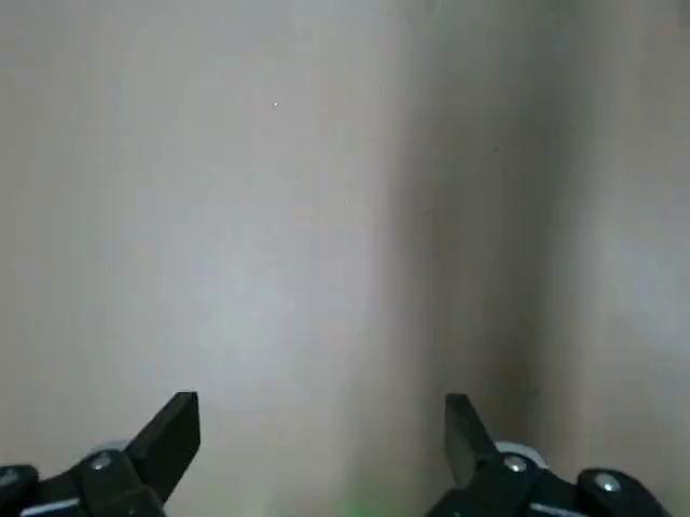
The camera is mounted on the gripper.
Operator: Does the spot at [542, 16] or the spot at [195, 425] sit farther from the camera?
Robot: The spot at [542, 16]
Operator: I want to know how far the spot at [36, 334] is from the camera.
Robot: Approximately 65 cm
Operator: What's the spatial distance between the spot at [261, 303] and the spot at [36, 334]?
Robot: Approximately 36 cm
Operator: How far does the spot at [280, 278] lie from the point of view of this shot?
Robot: Approximately 64 cm
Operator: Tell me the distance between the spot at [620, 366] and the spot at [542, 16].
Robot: Approximately 56 cm
